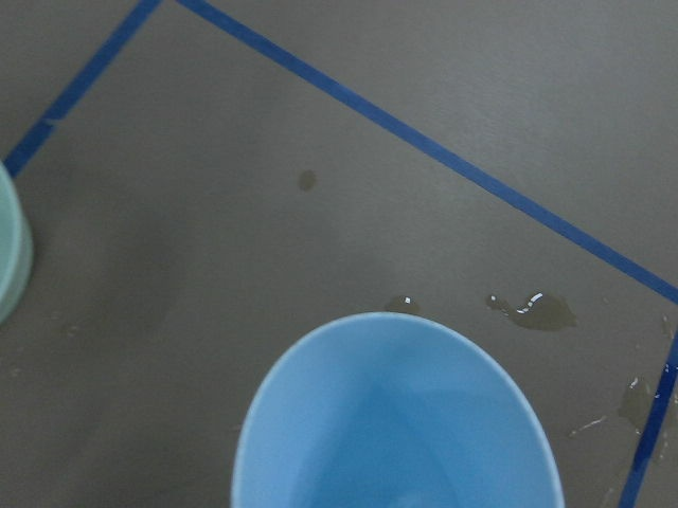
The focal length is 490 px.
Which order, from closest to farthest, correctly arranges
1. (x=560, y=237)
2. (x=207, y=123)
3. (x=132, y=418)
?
(x=132, y=418) < (x=207, y=123) < (x=560, y=237)

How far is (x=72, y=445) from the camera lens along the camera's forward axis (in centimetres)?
23.2

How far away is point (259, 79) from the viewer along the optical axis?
28.5 cm

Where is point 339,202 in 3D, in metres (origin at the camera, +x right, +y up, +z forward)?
(0.000, 0.028, 0.278)

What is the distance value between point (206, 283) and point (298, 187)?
7.3 centimetres

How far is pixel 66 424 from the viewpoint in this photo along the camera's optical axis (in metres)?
0.233

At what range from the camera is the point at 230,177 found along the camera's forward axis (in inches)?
10.63

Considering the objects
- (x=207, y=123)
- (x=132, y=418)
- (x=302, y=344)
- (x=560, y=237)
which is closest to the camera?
(x=302, y=344)

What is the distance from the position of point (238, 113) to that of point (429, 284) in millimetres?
146

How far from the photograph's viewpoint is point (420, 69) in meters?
0.304

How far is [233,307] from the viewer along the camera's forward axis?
25.6cm

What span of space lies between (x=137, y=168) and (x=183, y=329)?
0.090 metres

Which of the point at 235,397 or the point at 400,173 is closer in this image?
the point at 235,397

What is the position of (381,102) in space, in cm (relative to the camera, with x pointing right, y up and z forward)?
(2.6, 9.1, 29.5)

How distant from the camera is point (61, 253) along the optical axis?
0.247 metres

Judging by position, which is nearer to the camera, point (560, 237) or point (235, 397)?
point (235, 397)

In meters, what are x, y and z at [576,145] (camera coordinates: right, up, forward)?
(0.152, 0.068, 0.312)

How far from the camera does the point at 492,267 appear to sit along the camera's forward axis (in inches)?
11.26

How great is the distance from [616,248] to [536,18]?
161mm

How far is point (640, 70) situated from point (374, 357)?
1.014 feet

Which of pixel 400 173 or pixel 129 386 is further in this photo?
pixel 400 173

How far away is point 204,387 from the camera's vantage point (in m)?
0.246

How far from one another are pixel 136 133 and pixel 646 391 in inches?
12.90
